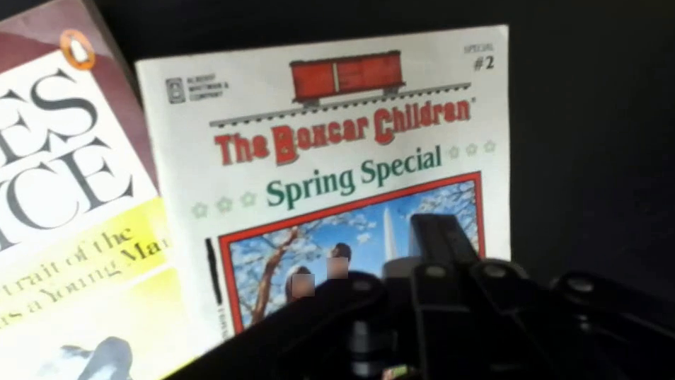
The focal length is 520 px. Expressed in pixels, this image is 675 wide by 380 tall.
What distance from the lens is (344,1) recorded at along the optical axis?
0.649 feet

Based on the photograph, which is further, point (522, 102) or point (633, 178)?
point (633, 178)

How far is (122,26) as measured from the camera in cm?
17.9

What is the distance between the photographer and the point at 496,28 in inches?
8.33

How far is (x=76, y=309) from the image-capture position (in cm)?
17.3

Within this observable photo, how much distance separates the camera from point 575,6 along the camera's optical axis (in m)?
0.23

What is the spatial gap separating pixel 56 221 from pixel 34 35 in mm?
55

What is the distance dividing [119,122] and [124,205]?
27 mm

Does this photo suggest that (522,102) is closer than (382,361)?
No

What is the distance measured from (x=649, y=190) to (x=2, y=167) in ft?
0.91

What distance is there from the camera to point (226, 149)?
0.17 meters

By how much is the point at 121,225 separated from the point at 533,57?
179 mm

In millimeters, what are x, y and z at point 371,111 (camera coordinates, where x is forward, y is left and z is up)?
(189, -12, 29)

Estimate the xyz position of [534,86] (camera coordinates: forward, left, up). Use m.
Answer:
(0.229, -0.087, 0.046)

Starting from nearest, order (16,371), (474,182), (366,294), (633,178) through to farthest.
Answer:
(366,294) < (16,371) < (474,182) < (633,178)

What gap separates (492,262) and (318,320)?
0.165 feet

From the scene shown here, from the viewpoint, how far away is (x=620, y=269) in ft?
0.88

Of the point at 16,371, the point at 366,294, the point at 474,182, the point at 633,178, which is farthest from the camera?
the point at 633,178

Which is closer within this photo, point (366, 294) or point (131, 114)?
point (366, 294)

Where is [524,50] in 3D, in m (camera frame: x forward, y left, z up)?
(0.224, -0.080, 0.060)

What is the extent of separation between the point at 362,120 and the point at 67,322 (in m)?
0.12

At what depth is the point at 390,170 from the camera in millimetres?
197

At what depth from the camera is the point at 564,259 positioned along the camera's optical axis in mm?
257
